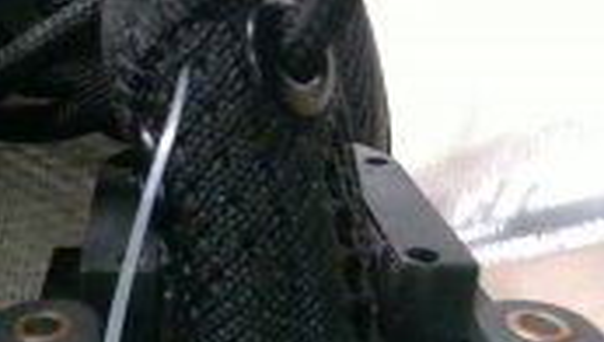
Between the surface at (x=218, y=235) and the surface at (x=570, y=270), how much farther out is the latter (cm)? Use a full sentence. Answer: Relative to the camera, the surface at (x=570, y=270) is deeper than the surface at (x=218, y=235) by 32.9 cm.
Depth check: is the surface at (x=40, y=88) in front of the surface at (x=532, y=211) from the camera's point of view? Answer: Yep
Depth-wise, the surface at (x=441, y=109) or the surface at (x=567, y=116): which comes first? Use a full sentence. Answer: Of the surface at (x=567, y=116) and the surface at (x=441, y=109), the one nearer the lens is the surface at (x=567, y=116).
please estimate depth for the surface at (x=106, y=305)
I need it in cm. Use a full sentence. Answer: Along the camera's viewing axis, the surface at (x=106, y=305) is 7.6 cm out.
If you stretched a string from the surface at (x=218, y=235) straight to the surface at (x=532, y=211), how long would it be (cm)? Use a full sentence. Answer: A straight line from the surface at (x=218, y=235) to the surface at (x=532, y=211) would be 39.2 cm long.
